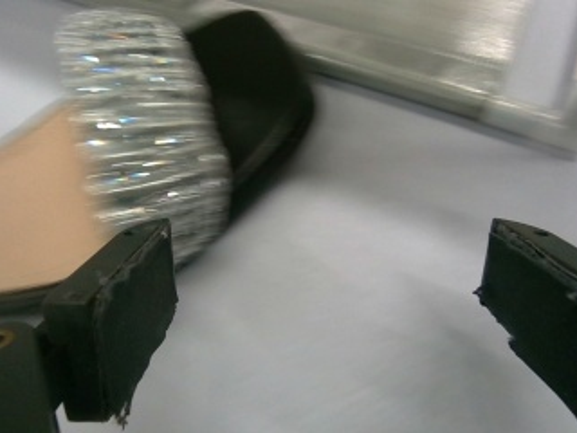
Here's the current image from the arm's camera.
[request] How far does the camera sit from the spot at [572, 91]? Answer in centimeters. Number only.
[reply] 15
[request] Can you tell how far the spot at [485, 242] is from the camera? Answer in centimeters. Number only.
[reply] 13
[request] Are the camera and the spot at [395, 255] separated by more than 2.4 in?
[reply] yep
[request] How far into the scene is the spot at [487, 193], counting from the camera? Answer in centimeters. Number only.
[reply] 13
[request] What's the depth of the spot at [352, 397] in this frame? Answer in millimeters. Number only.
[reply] 107
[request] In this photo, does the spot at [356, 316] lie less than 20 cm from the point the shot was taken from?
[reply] yep
